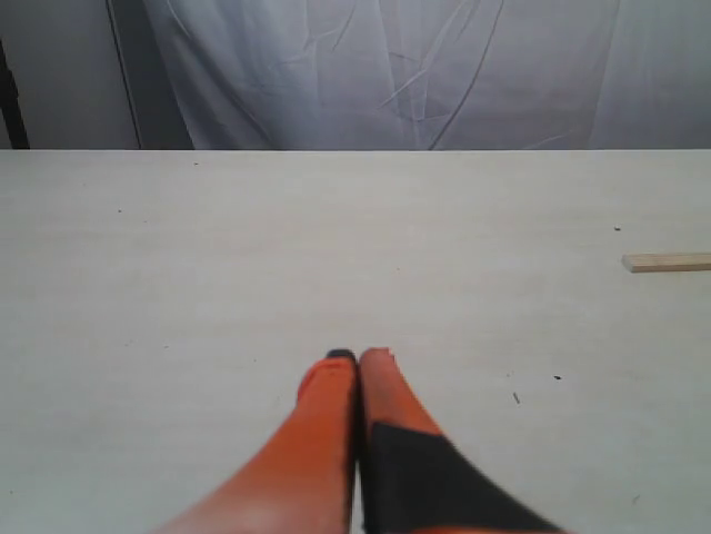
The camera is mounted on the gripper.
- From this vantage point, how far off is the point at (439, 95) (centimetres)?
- I'd say 81.0 cm.
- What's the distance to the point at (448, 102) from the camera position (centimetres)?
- It's about 81.6 cm away.
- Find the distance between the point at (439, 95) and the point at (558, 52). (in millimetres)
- That's roughly 170 mm.
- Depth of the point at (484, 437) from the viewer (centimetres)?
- Roughly 32.9 cm.
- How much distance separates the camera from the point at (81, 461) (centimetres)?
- Estimated at 31.8 cm.
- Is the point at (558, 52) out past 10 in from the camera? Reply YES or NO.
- YES
